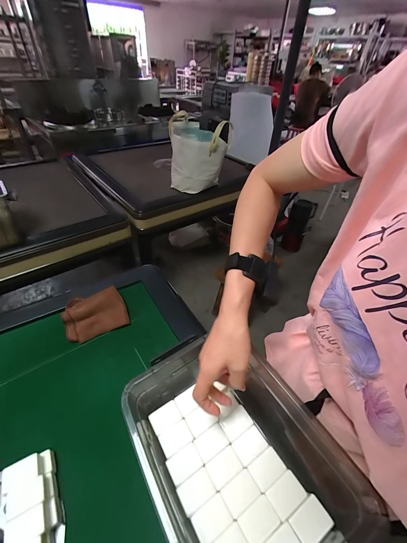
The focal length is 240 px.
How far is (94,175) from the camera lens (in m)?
1.34

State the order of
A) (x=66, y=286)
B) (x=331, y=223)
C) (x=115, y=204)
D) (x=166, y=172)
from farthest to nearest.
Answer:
1. (x=331, y=223)
2. (x=66, y=286)
3. (x=166, y=172)
4. (x=115, y=204)

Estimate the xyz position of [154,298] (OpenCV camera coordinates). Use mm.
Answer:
(-156, 84, 766)

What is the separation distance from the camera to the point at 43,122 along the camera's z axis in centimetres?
217.3

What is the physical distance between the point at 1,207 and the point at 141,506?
0.89m

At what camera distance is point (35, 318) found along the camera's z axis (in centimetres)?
65.7

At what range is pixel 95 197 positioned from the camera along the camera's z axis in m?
1.13

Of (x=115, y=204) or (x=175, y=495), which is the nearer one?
(x=175, y=495)

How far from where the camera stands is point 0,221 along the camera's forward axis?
796 millimetres

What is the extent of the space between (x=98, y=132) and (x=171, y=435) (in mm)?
2370

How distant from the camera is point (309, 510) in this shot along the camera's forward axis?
32.6 cm

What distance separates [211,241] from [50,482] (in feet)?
6.29

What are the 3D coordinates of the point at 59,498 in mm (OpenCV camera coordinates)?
(-238, 376, 402)

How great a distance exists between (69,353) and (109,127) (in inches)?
86.58

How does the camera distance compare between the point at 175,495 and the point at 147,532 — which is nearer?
the point at 175,495

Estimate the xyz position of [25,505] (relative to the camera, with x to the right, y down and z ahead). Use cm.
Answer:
(-26.4, 34.7, 36.0)

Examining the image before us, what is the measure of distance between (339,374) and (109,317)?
21.54 inches

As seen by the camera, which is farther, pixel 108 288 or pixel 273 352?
pixel 108 288

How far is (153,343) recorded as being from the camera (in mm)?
652

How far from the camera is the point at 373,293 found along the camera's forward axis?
0.20 metres

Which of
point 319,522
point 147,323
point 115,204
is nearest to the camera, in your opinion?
point 319,522

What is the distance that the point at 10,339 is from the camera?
63.9 centimetres

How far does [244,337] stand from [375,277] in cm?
16.5
